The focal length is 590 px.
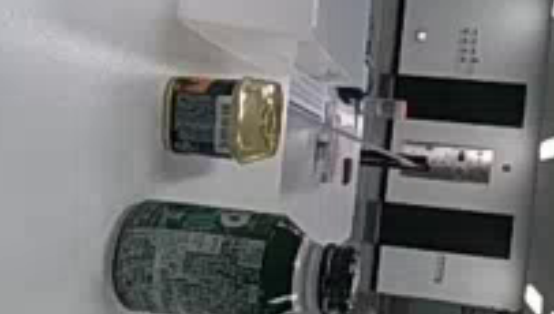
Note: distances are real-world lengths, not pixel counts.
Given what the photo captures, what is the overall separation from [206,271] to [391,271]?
8828mm

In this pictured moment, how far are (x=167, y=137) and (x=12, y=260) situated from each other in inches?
5.43

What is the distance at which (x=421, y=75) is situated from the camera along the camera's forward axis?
28.641 feet

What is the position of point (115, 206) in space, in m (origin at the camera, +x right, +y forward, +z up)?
(-0.085, 0.330, -0.027)

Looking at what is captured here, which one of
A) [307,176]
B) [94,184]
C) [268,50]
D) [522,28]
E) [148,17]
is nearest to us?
[94,184]

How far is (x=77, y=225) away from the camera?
0.980ft

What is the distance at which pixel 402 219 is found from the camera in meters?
8.774

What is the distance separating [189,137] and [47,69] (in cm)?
11.7

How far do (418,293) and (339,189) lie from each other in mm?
7597

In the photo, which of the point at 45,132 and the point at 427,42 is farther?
the point at 427,42

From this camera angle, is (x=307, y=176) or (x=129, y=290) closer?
(x=129, y=290)

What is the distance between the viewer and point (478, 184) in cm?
846.3

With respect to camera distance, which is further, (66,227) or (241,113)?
(241,113)

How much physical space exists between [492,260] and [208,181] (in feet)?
28.485

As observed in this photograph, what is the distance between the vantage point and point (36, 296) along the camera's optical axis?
27.3cm

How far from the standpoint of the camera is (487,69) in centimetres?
846.0

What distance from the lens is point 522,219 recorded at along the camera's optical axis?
27.189 feet

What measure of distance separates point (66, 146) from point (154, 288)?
0.088m

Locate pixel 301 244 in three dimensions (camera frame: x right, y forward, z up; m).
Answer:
(0.014, 0.321, -0.047)

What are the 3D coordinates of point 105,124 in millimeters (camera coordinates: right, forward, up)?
(-86, 314, 16)

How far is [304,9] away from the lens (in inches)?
14.14

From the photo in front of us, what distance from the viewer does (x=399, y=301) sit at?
873.9 centimetres

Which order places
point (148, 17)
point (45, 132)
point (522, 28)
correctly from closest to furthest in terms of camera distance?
point (45, 132), point (148, 17), point (522, 28)
